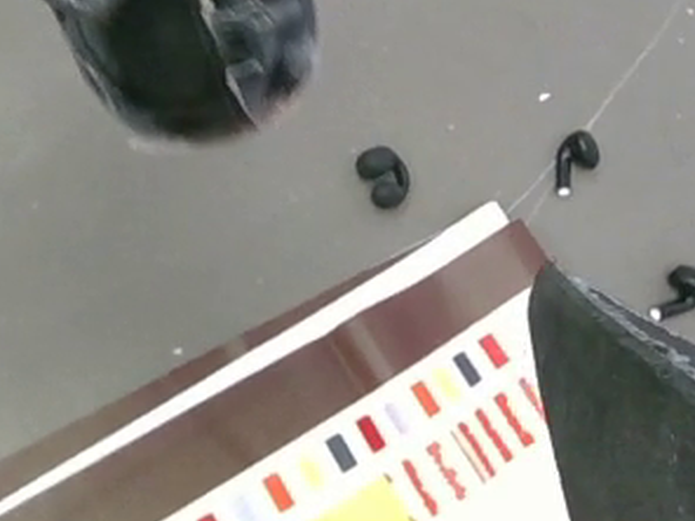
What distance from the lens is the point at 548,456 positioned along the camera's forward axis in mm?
378

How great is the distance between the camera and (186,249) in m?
0.372

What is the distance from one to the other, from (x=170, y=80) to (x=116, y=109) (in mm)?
13

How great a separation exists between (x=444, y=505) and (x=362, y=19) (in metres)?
0.219

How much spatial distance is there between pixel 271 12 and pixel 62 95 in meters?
0.273

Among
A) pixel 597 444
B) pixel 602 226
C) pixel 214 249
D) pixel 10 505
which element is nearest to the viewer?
pixel 597 444

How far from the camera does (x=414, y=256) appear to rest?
39.3 centimetres

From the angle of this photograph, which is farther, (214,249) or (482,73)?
(482,73)

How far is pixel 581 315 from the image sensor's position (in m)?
0.132

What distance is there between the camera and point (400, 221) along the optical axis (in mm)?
399

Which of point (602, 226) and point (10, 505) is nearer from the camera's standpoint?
point (10, 505)

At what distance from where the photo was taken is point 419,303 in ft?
1.263

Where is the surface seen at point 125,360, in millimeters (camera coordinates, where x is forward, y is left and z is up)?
(352, 85, -38)

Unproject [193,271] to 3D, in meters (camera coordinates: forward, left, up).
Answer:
(0.370, 0.062, -0.004)

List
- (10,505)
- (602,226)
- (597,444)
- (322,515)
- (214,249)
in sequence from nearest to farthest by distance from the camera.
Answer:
(597,444), (10,505), (322,515), (214,249), (602,226)

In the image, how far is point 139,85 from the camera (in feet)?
0.448

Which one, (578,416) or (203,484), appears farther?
(203,484)

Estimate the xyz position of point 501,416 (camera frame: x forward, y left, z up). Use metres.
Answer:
(0.378, -0.060, -0.061)

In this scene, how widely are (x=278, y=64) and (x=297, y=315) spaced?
24.2 cm

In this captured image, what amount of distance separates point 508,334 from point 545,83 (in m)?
0.130

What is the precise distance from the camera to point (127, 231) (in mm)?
368

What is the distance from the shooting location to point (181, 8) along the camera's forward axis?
0.129 meters

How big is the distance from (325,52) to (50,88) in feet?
0.408
